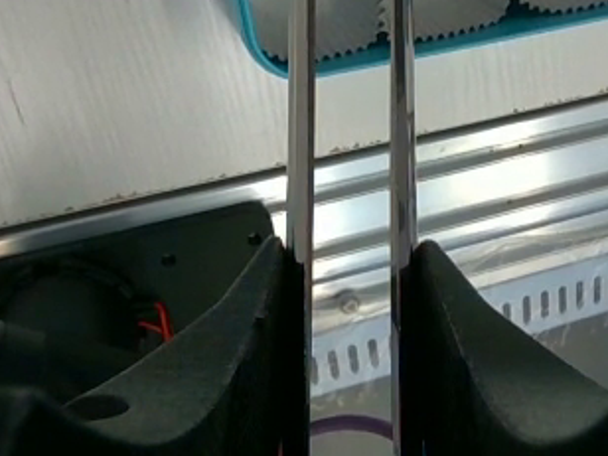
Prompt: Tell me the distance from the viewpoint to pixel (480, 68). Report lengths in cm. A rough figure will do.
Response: Pixel (480, 68) sits about 36 cm away.

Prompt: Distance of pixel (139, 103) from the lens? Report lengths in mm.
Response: It's about 339 mm away.

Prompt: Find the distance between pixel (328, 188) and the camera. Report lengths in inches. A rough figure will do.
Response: About 15 in.

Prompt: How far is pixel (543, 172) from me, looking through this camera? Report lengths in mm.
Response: I'd estimate 392 mm.

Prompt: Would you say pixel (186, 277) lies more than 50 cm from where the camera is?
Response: No

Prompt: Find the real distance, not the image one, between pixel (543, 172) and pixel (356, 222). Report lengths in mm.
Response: Around 102 mm.

